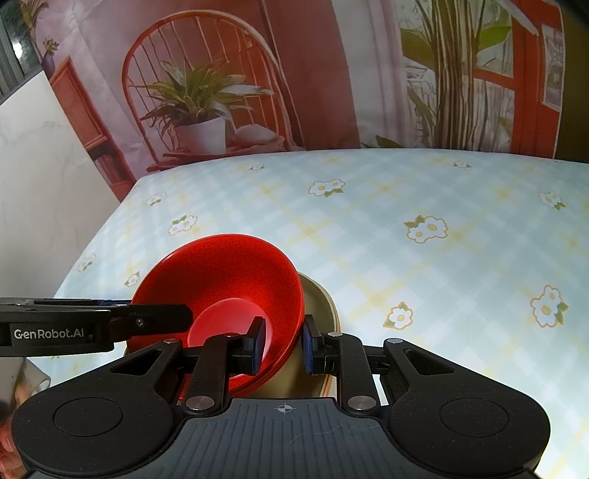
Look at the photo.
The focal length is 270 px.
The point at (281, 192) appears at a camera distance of 36.2 cm.
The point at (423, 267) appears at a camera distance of 22.6 cm.
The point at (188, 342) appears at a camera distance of 18.5 cm.
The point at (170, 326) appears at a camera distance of 12.7 cm.
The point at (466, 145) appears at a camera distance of 37.5 cm.
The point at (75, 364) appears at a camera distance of 25.1 cm.
